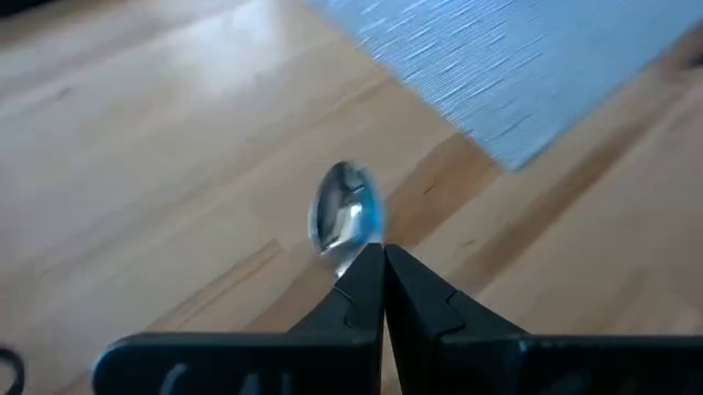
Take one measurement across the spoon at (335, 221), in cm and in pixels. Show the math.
Actual size ≈ 5.1 cm
Endpoints: (310, 238), (378, 194)
Apparent size = √((378 − 310)² + (238 − 194)²) = 81 px
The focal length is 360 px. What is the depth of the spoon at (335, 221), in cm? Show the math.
Depth = focal length × actual size / apparent size = 360 × 5.1 / 81 = 22.7 cm
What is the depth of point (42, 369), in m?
0.17
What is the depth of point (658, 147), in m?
0.26
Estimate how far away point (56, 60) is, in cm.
26.3
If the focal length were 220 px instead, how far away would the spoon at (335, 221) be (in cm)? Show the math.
Depth = focal length × actual size / apparent size = 220 × 5.1 / 81 = 13.9 cm
